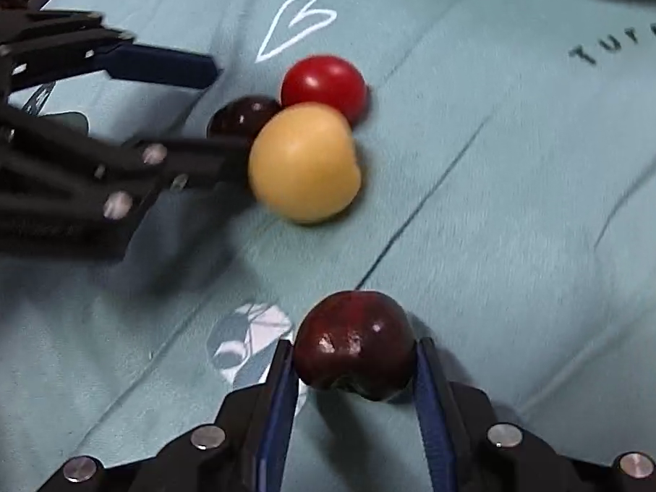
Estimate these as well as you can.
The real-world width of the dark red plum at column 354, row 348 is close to 31 mm.
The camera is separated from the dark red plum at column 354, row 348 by 106 mm.
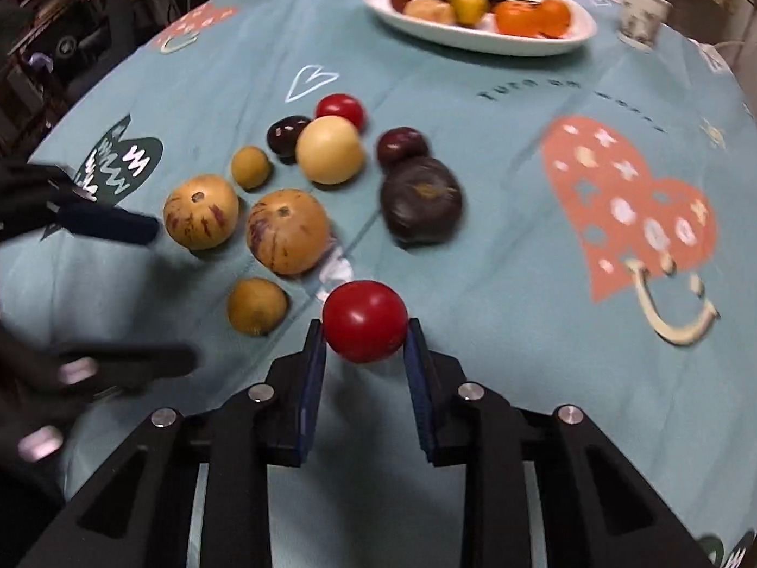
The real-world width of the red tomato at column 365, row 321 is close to 30 mm.
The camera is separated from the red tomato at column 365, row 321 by 105 mm.
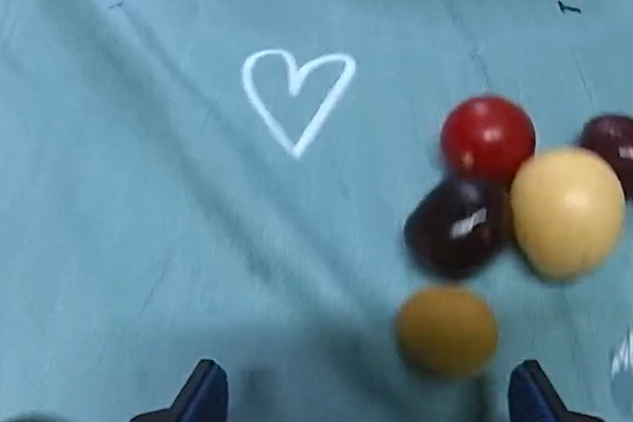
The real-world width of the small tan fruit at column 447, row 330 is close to 28 mm.
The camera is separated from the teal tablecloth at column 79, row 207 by 153 mm.
